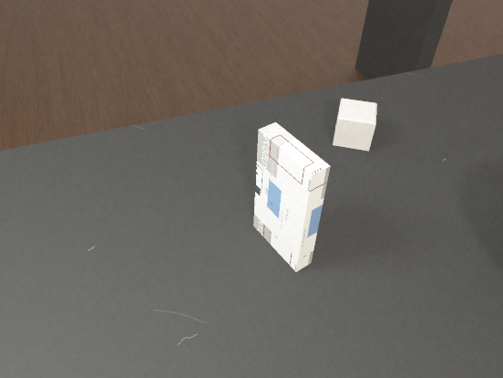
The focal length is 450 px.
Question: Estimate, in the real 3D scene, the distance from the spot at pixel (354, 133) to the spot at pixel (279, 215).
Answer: Around 132 mm.

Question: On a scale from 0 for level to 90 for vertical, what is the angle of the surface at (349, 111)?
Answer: Around 0°.

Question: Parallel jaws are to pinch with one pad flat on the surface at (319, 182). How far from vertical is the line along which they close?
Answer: Around 90°.

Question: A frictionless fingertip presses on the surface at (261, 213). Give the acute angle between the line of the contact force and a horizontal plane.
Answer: Around 0°.

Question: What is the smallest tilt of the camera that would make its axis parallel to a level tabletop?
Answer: Around 45°.

